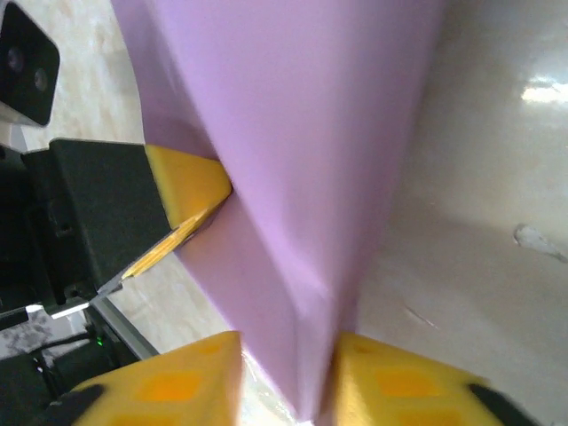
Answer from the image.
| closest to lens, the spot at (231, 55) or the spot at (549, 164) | the spot at (549, 164) |
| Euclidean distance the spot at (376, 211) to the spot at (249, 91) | 6.8 cm |
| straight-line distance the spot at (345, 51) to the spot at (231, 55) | 5.6 cm |
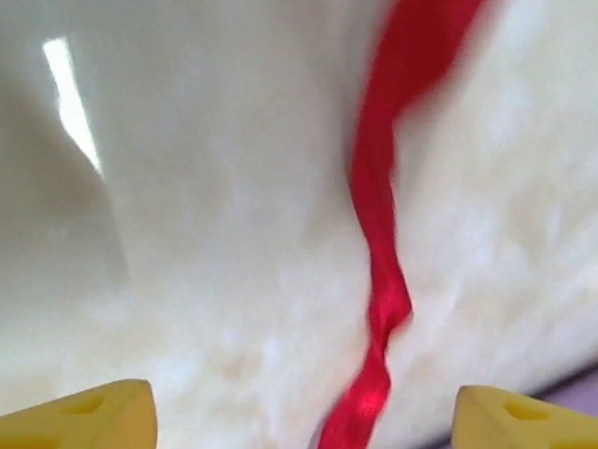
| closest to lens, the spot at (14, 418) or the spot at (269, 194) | the spot at (14, 418) |
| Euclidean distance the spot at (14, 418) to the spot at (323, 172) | 6.8 cm |
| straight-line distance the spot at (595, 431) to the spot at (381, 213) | 6.4 cm |
